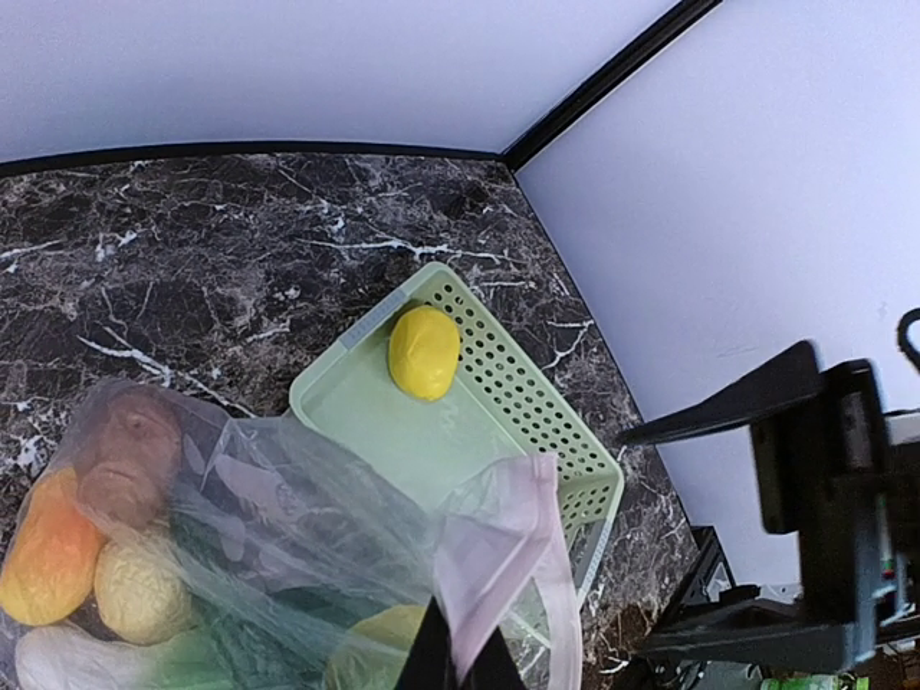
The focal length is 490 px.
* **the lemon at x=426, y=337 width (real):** 5.9 cm
